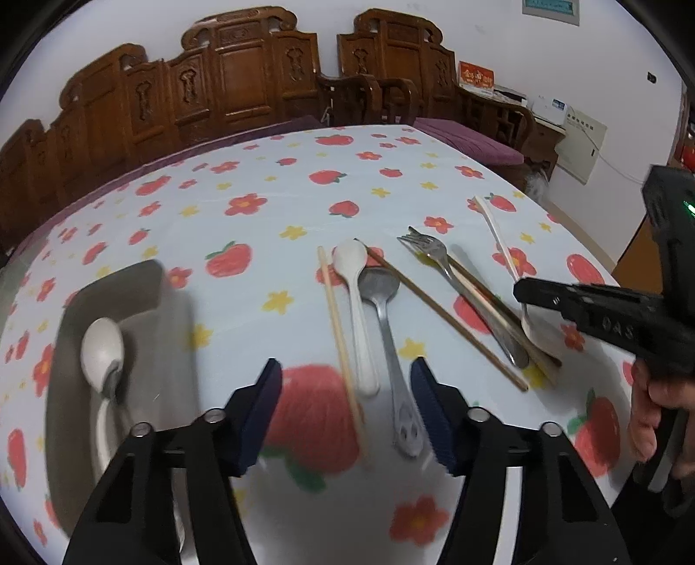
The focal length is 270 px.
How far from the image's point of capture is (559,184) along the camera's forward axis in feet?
3.903

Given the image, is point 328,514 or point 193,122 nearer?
point 328,514

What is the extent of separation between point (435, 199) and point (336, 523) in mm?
365

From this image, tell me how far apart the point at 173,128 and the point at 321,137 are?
85.7cm

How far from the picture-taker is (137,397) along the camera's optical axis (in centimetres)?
14.7

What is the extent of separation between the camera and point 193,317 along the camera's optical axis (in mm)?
200

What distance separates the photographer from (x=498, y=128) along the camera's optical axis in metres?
0.982

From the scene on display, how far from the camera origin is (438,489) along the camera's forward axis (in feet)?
0.406

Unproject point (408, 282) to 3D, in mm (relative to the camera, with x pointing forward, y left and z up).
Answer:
(228, -54, 11)

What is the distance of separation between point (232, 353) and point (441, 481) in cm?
16.9

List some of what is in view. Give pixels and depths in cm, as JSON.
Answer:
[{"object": "light chopstick", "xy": [341, 343], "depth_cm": 19.1}, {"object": "metal spoon", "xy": [387, 339], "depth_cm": 19.3}]

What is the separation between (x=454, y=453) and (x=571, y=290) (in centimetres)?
13.4

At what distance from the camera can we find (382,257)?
25.2 centimetres

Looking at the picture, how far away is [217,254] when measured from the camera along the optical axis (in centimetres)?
25.2

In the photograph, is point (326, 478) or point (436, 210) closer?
point (326, 478)

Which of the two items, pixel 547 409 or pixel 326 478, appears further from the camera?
pixel 547 409

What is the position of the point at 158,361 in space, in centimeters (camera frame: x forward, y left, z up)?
(11.7, 10.3, -3.6)

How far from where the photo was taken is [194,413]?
0.142m
